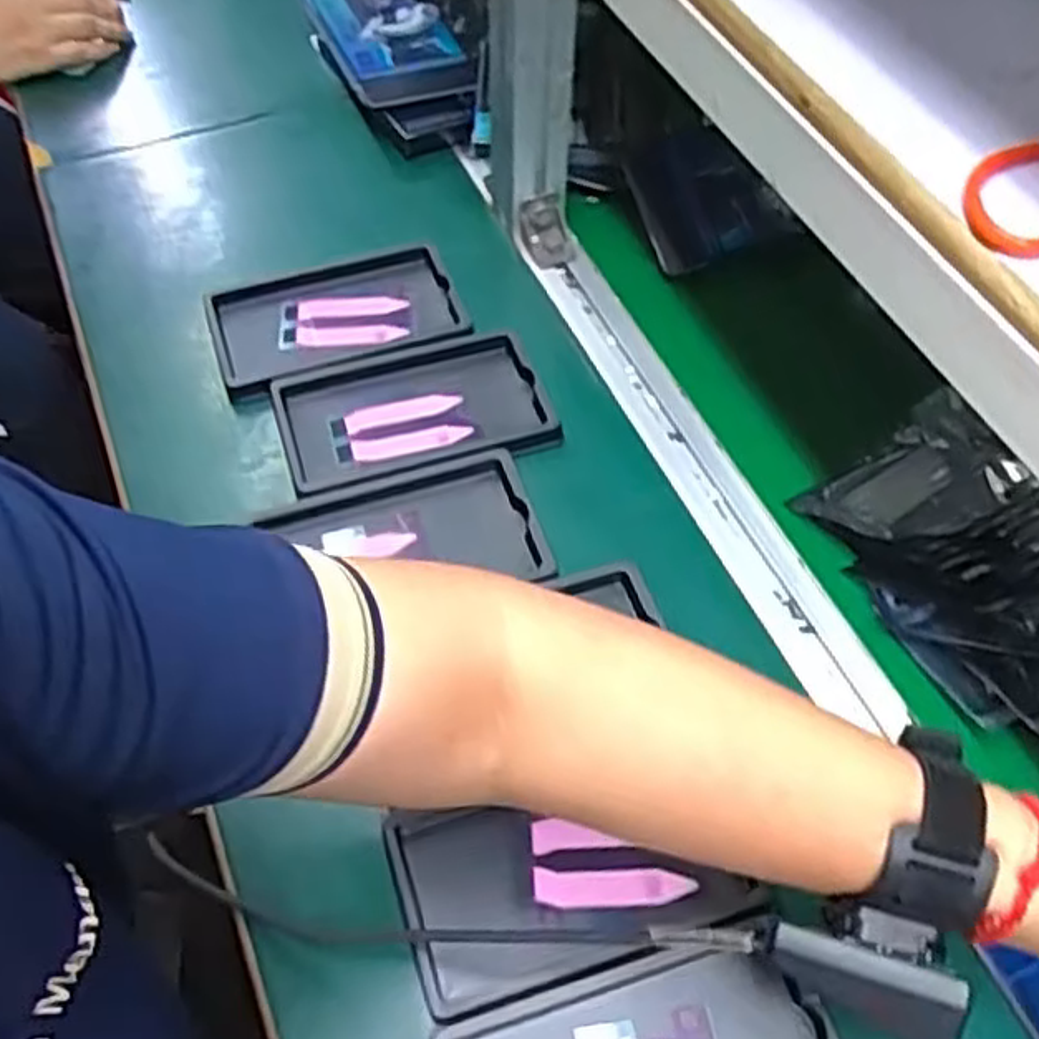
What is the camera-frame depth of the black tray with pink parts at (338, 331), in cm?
65.8
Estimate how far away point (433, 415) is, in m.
0.61
